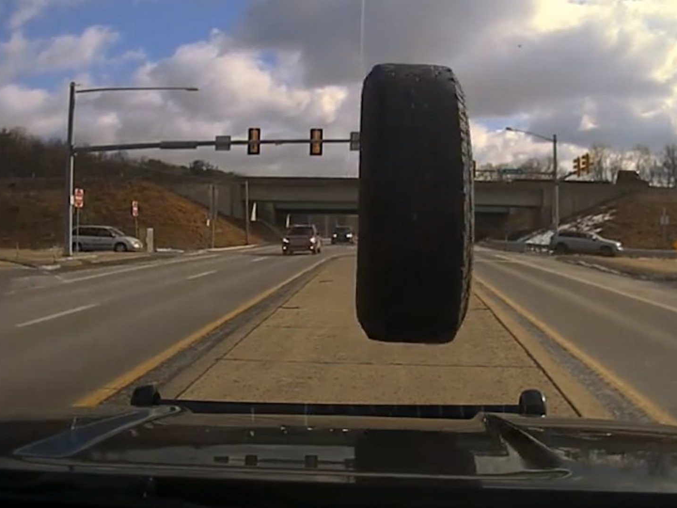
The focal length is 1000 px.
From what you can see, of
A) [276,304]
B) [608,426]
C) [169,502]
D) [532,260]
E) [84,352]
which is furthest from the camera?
[532,260]

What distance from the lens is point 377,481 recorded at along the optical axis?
2.54 m

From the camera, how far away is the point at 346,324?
1623cm

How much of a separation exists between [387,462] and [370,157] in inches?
88.1

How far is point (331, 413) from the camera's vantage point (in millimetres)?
4759

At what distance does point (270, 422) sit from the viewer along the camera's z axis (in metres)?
4.36

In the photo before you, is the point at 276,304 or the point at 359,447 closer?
the point at 359,447

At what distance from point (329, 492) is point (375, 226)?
2497mm

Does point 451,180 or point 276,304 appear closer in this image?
point 451,180

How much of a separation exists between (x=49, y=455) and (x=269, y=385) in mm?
6996

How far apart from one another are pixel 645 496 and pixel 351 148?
36003 millimetres

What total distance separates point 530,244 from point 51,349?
59.5 m

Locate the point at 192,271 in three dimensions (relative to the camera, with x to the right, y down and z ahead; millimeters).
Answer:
(-5031, 609, 34614)

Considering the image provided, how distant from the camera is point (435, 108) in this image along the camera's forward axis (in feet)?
16.5

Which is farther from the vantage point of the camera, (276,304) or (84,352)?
(276,304)

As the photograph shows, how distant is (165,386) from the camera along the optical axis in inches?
382

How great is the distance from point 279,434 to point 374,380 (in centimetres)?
655

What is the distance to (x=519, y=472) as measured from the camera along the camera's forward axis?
2.78 meters

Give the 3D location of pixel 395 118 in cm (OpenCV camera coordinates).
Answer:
(29, -67, 498)

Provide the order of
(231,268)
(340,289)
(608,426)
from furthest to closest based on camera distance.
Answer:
(231,268)
(340,289)
(608,426)

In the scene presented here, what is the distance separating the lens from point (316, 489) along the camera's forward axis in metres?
2.47

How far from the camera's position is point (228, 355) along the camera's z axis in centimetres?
1211

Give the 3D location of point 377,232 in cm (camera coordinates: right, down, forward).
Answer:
(19, -10, 485)
